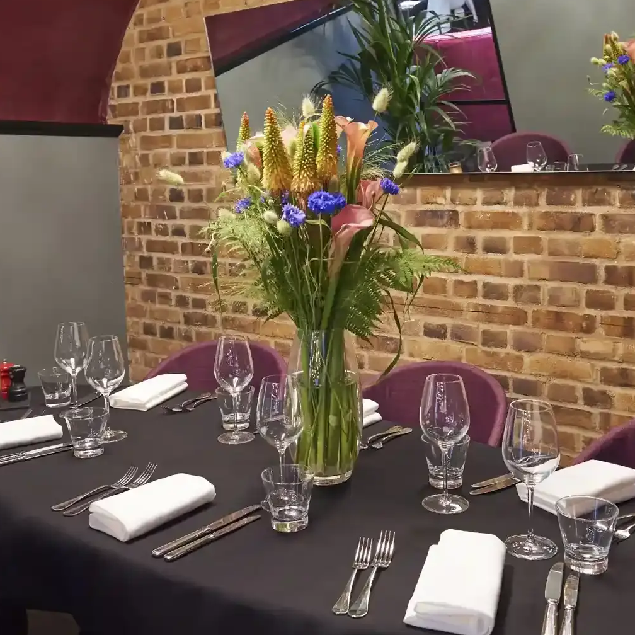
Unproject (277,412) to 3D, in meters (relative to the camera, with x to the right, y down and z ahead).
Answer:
(-0.07, 0.17, 1.51)

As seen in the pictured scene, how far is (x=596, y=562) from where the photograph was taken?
47.3 inches

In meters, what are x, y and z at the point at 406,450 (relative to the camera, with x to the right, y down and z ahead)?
(0.19, 0.28, 1.74)

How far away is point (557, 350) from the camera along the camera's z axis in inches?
102

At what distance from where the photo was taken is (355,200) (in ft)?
4.97

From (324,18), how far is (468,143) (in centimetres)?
74

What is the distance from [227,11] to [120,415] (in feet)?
6.24

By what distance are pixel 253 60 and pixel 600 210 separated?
59.0 inches

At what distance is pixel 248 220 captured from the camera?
1501mm

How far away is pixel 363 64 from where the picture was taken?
2.86 m

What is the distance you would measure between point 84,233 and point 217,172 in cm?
75

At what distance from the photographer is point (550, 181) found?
2.53 m

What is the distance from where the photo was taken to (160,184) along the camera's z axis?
12.2 feet

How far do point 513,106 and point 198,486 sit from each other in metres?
1.68

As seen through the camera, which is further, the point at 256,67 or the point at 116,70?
the point at 116,70

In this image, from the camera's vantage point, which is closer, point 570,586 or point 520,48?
point 570,586

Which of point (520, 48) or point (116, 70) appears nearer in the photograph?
point (520, 48)

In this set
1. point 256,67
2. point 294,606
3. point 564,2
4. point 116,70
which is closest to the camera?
point 294,606

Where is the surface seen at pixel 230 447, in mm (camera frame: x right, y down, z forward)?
(-190, 283, 1786)

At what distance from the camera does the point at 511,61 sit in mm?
2544

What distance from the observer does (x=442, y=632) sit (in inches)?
42.0

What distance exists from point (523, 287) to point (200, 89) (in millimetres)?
1661

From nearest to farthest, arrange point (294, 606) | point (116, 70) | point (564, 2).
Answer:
point (294, 606) < point (564, 2) < point (116, 70)
